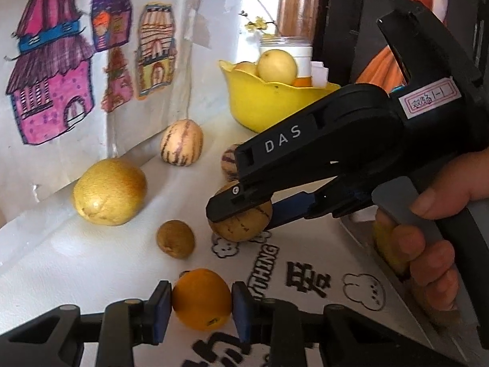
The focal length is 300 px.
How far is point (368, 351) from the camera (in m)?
0.062
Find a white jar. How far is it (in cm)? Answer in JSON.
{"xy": [297, 46], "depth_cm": 36.0}
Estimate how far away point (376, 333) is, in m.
0.072
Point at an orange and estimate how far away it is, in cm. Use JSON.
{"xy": [201, 298], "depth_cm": 13.5}
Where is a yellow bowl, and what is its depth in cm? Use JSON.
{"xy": [259, 104], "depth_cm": 39.3}
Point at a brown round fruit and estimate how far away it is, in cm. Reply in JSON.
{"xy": [174, 238], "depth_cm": 20.5}
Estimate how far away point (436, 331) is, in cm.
15.5
